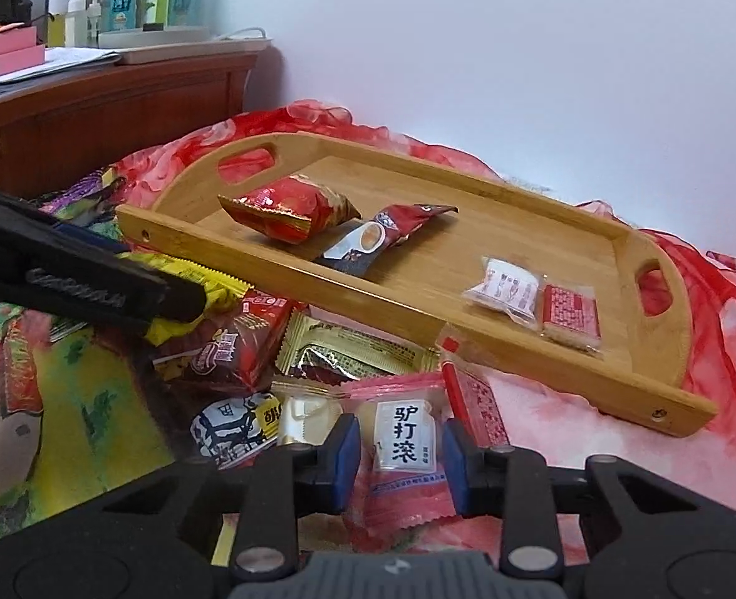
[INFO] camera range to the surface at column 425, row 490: 13.5cm
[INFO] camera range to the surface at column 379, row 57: 66.4cm
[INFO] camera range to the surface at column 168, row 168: 44.5cm
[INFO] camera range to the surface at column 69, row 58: 47.4cm
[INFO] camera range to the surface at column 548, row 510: 6.8cm
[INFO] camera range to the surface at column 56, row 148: 42.0cm
